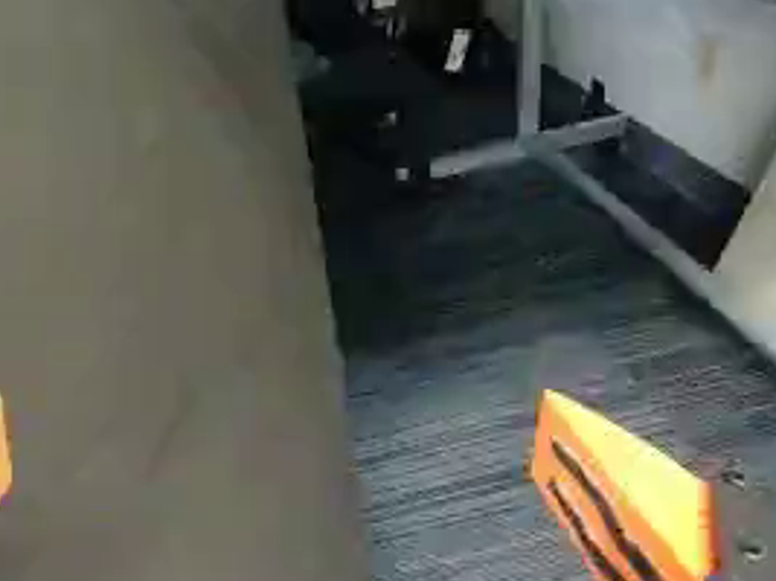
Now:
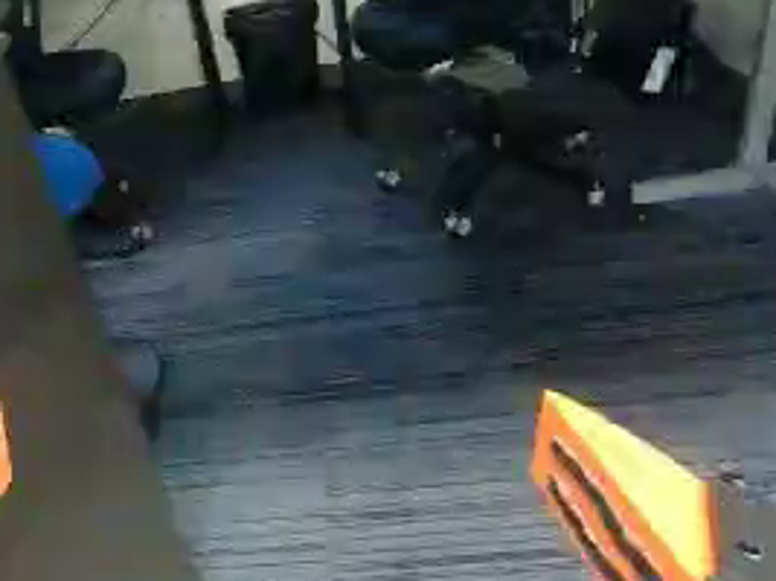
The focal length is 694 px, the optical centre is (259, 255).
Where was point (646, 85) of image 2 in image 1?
[448, 65]
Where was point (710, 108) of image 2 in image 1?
[502, 83]
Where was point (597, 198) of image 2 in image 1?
[403, 175]
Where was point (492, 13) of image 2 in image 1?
[284, 7]
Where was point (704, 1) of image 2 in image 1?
out of view
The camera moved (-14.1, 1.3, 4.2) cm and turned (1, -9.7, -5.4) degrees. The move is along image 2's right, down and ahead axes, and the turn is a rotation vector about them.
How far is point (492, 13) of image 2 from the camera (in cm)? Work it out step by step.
Match in image 1: (284, 7)
Lens distortion: small
With the camera's turn undone = (284, 7) rotated by (-1, 9.7, 5.4) degrees = (426, 24)
Shift in x = 426 - 492 = -66 px
Pixels from centre = 426 - 259 = 167 px
Depth = (focal length * move right - pixels from centre * move ahead) / shift = (694 * (-14.1) - 167 * 4.2) / (-66) = (-9785.4 - 701.4) / (-66) = -10486.8 / (-66) = 158.9 cm
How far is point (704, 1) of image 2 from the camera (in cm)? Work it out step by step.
Match in image 1: out of view, so can't triangulate
Depth ~ 225.9 cm
